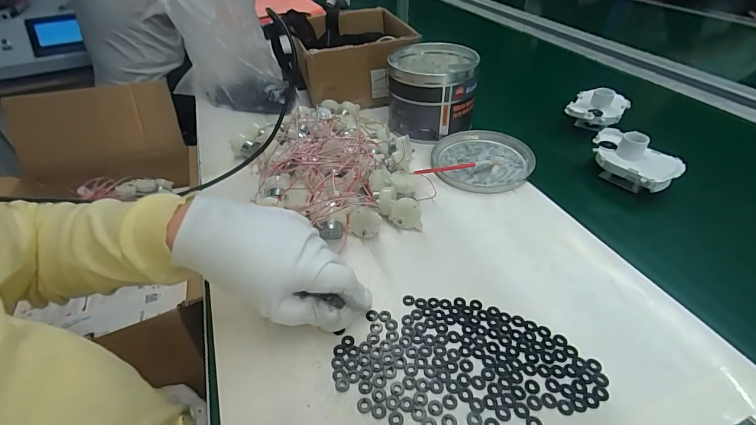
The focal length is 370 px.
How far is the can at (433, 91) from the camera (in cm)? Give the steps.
Endpoints: (433, 42), (433, 141)
Real span ≈ 15.0 cm
Apparent span = 141 − 42 = 99 px
Depth = focal length × real span / apparent span = 370 × 15.0 / 99 = 56.1 cm
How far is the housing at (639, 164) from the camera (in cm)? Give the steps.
Endpoints: (594, 138), (680, 176)
Real span ≈ 11.5 cm
Apparent span = √((680 − 594)² + (176 − 138)²) = 94 px
Depth = focal length × real span / apparent span = 370 × 11.5 / 94 = 45.3 cm
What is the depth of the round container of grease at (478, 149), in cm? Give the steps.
Endpoints: (430, 158), (535, 167)
Real span ≈ 14.1 cm
Apparent span = √((535 − 430)² + (167 − 158)²) = 105 px
Depth = focal length × real span / apparent span = 370 × 14.1 / 105 = 49.7 cm
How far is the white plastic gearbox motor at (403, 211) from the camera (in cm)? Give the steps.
Endpoints: (389, 213), (421, 213)
Real span ≈ 3.6 cm
Apparent span = 421 − 389 = 32 px
Depth = focal length × real span / apparent span = 370 × 3.6 / 32 = 41.6 cm
